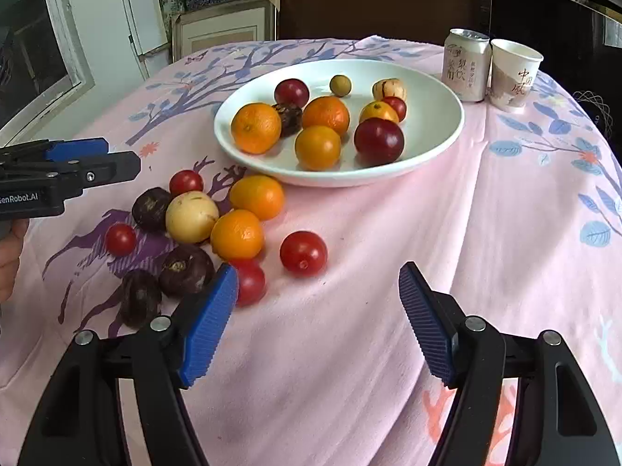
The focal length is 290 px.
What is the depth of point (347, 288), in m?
0.17
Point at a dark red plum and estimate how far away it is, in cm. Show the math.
Location: (378, 141)
Edges: (353, 142), (404, 142)
Apparent size = 404 - 353 = 51 px
True size ≈ 4.1 cm
Depth = focal length × true size / apparent size = 290 × 4.1 / 51 = 23.3 cm
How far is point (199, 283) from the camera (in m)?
0.16
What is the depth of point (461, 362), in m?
0.06
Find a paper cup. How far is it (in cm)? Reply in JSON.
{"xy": [513, 75], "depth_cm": 26.4}
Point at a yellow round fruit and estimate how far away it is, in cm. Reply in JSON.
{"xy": [191, 216], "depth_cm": 19.0}
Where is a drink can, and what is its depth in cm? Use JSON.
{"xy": [466, 65], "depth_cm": 29.3}
